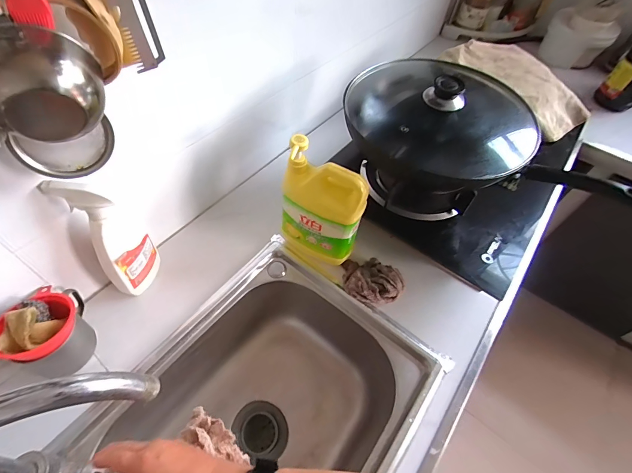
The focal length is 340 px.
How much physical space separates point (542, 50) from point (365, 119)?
1151mm

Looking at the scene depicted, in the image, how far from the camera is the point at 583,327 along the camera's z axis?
134.6 cm

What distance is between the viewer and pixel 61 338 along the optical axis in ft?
1.52

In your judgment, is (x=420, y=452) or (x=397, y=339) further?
(x=397, y=339)

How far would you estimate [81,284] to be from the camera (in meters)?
0.56

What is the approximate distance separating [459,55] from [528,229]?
0.48 metres

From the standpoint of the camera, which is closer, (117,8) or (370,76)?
(117,8)

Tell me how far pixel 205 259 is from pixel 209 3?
524 mm

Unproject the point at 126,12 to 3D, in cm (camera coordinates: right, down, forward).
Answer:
(-19.5, -23.0, 32.8)

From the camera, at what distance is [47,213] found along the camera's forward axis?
1.477ft

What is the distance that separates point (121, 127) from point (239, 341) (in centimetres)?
49.8

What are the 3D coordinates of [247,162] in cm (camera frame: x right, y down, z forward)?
(-16.0, -17.1, 77.1)

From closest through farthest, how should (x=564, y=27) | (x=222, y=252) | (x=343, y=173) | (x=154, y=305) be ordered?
(x=343, y=173) → (x=154, y=305) → (x=222, y=252) → (x=564, y=27)

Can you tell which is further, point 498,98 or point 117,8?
point 498,98

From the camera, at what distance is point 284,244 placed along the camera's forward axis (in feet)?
2.31

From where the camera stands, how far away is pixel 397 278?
64.6cm

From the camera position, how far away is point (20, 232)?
43.4 centimetres

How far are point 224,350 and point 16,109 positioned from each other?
59.1 cm

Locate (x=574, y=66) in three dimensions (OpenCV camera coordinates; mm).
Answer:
(934, -618, 1254)

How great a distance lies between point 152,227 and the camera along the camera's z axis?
66.2cm

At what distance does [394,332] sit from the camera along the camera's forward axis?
0.62 metres

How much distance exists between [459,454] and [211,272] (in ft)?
3.67

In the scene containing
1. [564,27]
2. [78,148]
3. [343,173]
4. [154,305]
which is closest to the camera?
[78,148]
